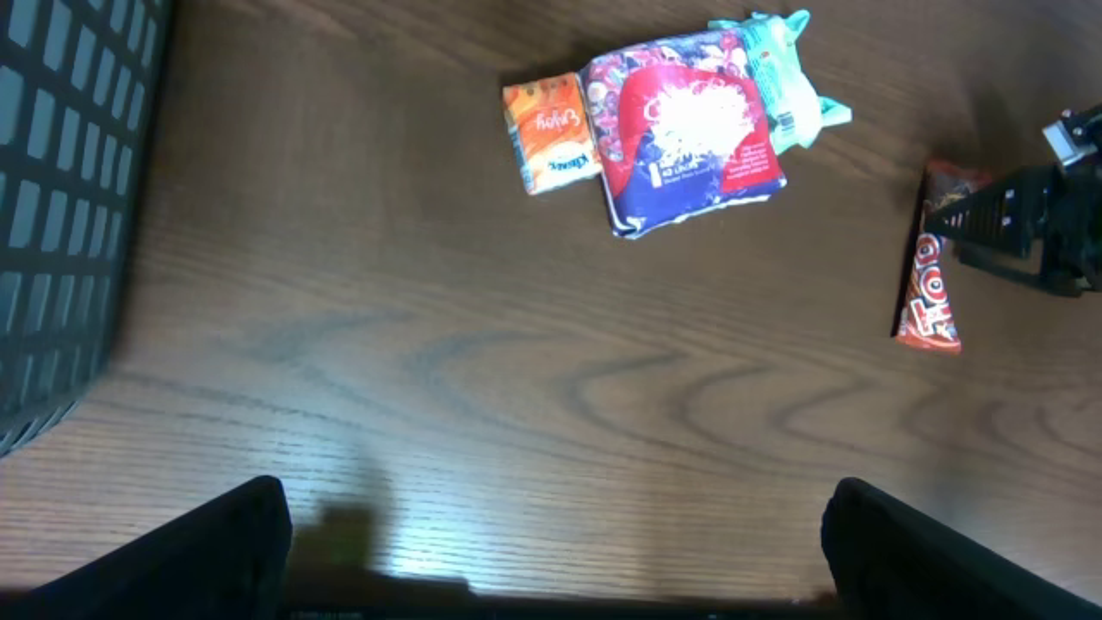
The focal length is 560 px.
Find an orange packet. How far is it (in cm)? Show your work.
Location: (544, 105)
Edge pixels: (538, 81), (563, 184)
Span in the image = sqrt((563 - 538)^2 + (184 - 81)^2) = 106 px
Actual span ≈ 7.4 cm
Depth = focal length * actual span / span in the image = 560 * 7.4 / 106 = 39.1 cm
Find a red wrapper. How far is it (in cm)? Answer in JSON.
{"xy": [923, 328], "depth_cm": 49.5}
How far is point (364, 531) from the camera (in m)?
0.39
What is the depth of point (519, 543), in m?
0.42
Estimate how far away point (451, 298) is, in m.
0.41
